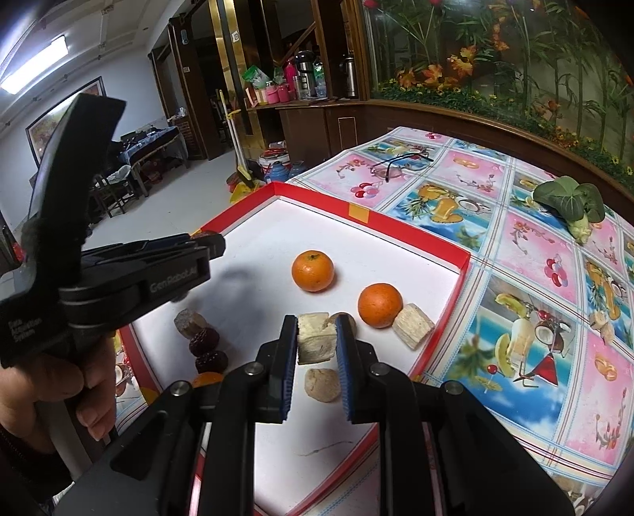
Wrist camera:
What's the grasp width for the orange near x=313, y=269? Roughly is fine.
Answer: I'd say 3 centimetres.
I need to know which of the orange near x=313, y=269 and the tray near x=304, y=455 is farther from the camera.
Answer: The orange.
